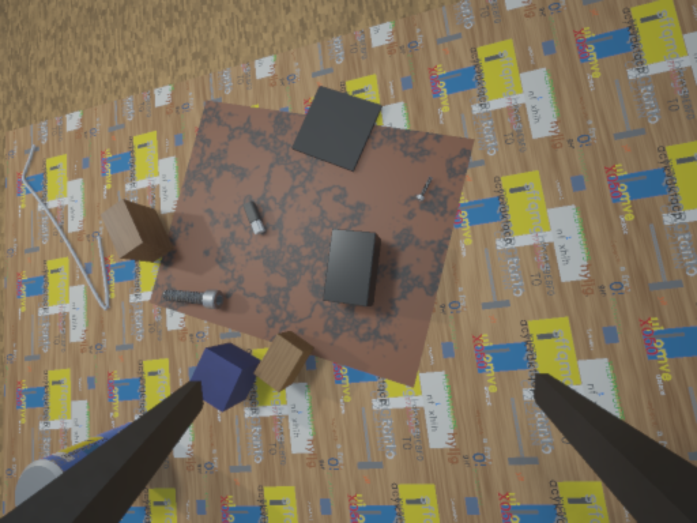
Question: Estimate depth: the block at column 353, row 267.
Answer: Roughly 373 mm.

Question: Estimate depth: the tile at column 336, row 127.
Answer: Roughly 439 mm.

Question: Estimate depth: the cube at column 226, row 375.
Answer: Roughly 389 mm.

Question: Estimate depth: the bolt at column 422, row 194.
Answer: Roughly 407 mm.

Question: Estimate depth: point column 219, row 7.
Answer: Roughly 1315 mm.

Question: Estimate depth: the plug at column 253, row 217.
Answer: Roughly 443 mm.

